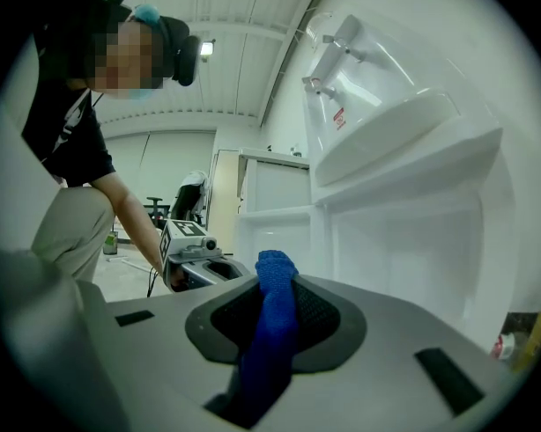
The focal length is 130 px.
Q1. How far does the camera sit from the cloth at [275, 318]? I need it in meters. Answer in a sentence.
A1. The camera is separated from the cloth at [275, 318] by 0.077 m.

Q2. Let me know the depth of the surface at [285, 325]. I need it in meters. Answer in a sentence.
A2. The surface at [285, 325] lies at roughly 0.075 m from the camera.

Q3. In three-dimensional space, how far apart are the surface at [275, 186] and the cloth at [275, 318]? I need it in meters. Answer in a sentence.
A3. The surface at [275, 186] and the cloth at [275, 318] are 0.748 m apart.

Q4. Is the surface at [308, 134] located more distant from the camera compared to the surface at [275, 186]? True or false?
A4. false

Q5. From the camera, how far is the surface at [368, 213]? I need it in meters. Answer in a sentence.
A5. The image puts the surface at [368, 213] at a depth of 0.195 m.

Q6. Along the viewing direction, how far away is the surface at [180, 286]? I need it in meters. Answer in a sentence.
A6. By my estimate, the surface at [180, 286] is 0.193 m from the camera.

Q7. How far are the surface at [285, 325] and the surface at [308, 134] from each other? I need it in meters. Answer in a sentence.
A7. The 3D distance between the surface at [285, 325] and the surface at [308, 134] comes to 0.365 m.

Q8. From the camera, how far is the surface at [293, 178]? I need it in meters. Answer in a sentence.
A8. Looking through the camera, the surface at [293, 178] is about 0.831 m away.

